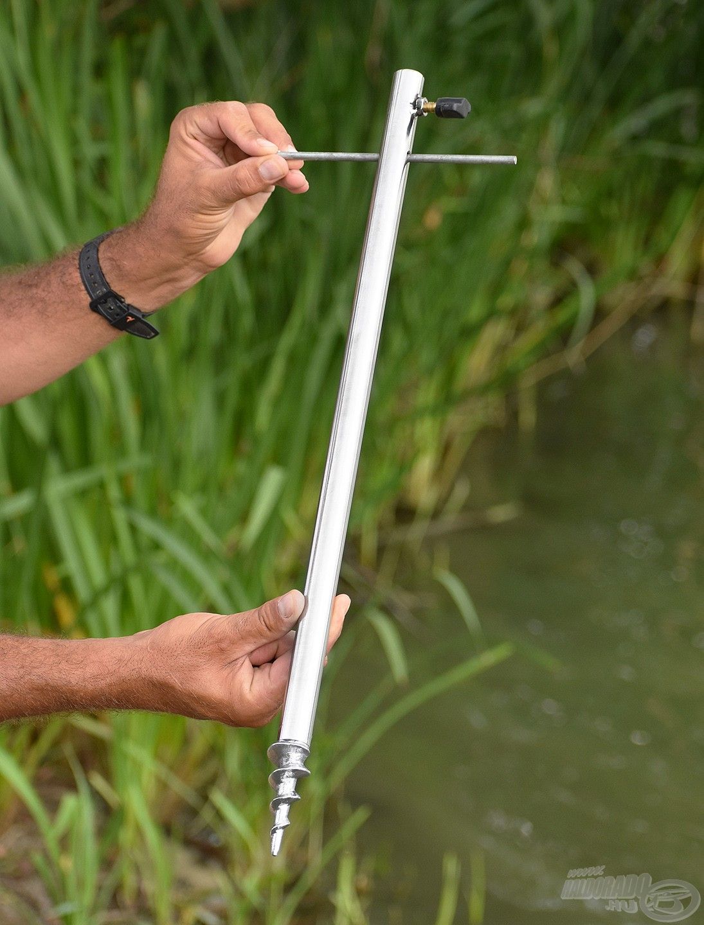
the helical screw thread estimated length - 10 cm.
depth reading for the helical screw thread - 130 cm.
